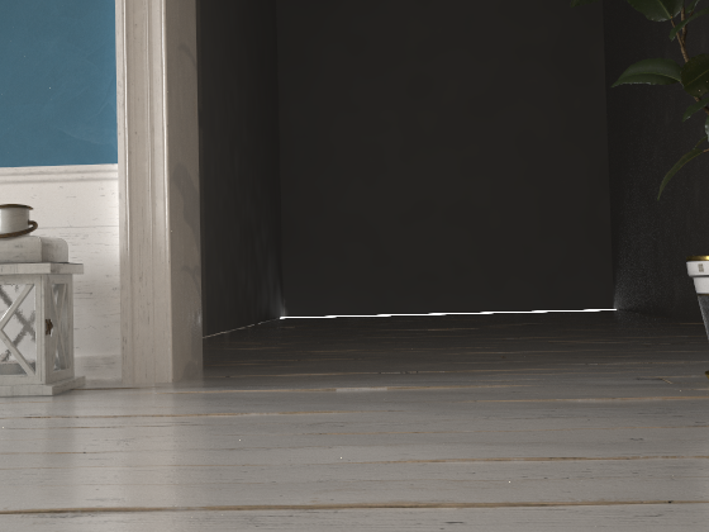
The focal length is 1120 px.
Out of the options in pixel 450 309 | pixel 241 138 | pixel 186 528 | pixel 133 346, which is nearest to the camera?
pixel 186 528

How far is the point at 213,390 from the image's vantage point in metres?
2.72

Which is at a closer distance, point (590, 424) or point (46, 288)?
point (590, 424)

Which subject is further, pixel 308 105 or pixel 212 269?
pixel 308 105

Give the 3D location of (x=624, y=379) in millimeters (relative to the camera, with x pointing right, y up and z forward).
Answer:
(664, -278, 2762)

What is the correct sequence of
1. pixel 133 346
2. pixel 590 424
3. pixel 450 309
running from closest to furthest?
1. pixel 590 424
2. pixel 133 346
3. pixel 450 309

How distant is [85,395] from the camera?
2699mm

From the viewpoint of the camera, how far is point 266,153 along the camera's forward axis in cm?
828

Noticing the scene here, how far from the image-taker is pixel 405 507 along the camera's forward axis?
4.14 ft

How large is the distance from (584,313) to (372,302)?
1795 mm

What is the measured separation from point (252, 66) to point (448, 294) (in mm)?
2529

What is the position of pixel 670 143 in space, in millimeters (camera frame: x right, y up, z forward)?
(1896, 734, 6711)

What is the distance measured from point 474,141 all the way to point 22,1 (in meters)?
6.21

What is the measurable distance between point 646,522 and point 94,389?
6.52ft

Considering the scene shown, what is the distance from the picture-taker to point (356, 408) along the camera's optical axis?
2.27 metres

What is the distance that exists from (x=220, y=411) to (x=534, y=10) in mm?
7304

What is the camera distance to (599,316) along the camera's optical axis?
746 centimetres

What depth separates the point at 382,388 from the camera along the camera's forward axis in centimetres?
269

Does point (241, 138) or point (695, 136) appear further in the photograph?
point (241, 138)

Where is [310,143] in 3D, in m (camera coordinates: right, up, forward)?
(-0.35, 0.99, 9.08)

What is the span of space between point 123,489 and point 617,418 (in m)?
0.96

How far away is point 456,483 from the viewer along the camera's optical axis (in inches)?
54.8

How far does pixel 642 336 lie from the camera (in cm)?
473
